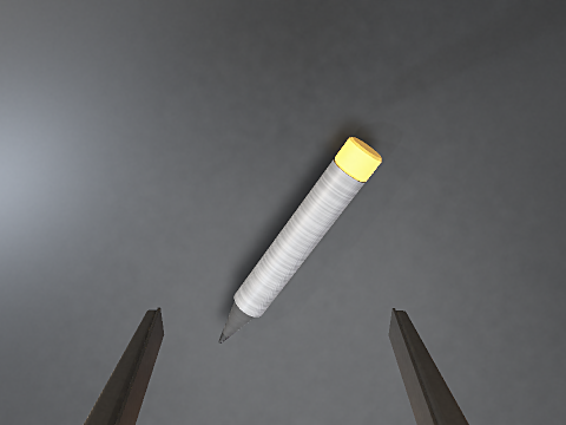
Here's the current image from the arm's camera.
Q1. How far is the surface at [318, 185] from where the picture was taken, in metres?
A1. About 0.186 metres

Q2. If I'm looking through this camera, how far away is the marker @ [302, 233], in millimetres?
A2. About 190 millimetres

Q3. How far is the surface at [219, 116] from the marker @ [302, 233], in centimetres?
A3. About 5.8 centimetres

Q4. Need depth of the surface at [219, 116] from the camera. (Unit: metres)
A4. About 0.182 metres

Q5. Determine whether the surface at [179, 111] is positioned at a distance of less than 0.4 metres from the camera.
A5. Yes

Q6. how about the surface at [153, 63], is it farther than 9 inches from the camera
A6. No

